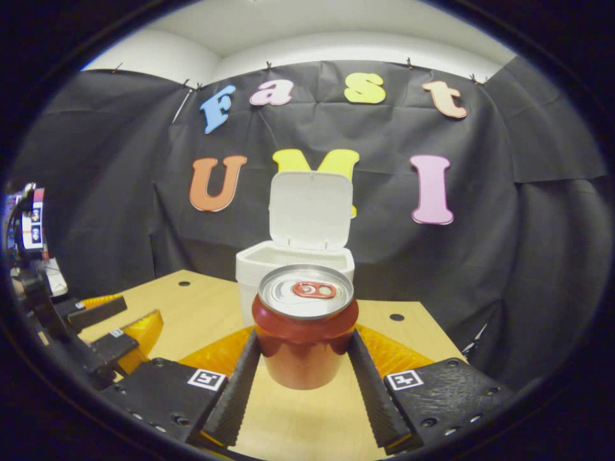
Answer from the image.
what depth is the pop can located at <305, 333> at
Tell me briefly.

That's 8.8 cm.

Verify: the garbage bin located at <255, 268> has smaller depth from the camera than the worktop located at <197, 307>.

yes

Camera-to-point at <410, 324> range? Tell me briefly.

I'd say 55.1 cm.

